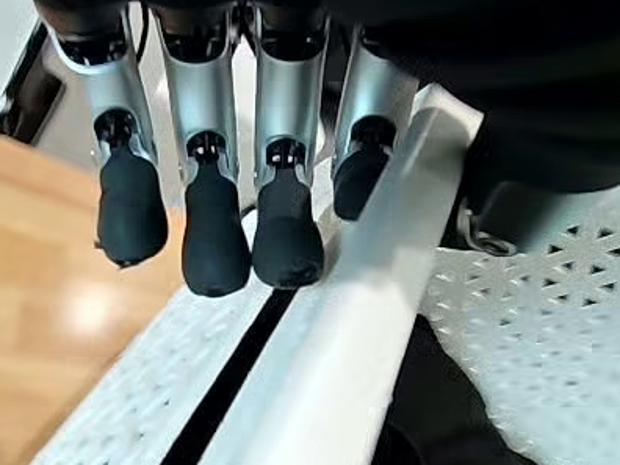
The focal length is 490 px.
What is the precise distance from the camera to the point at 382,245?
95mm

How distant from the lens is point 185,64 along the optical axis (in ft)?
0.351

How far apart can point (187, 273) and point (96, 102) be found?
1.77 inches

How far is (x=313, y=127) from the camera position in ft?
0.383

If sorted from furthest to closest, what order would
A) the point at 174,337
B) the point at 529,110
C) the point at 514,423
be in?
the point at 514,423, the point at 174,337, the point at 529,110

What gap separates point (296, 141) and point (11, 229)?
303 mm

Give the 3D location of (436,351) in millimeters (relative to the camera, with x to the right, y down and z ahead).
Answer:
(56, 54, 225)

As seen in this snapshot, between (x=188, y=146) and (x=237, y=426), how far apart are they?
2.78 inches

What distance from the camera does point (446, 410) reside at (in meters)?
0.191

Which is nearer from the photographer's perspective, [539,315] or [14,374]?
[539,315]

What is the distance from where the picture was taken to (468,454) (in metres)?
0.177

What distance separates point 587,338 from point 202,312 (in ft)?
0.497

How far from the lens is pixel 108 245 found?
0.335ft

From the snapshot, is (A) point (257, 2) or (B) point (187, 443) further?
(B) point (187, 443)

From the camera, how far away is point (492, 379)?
0.235m

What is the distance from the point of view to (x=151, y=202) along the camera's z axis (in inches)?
4.21

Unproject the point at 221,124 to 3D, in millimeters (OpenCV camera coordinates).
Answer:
(-21, -26, 117)
